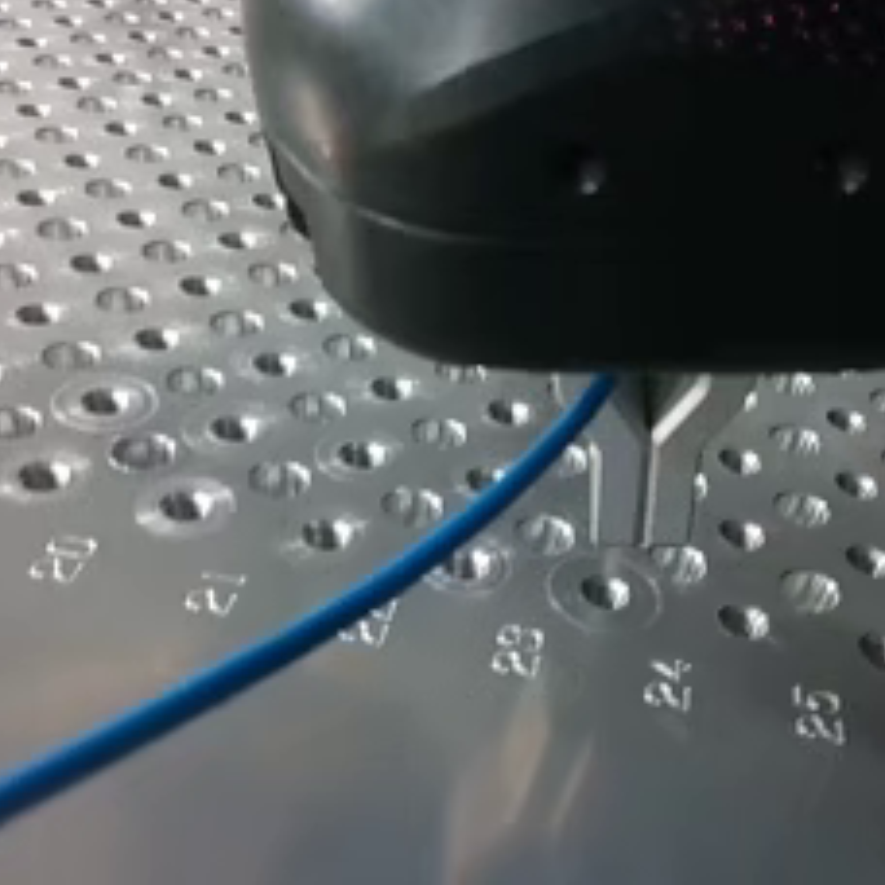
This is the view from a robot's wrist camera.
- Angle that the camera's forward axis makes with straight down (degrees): 55
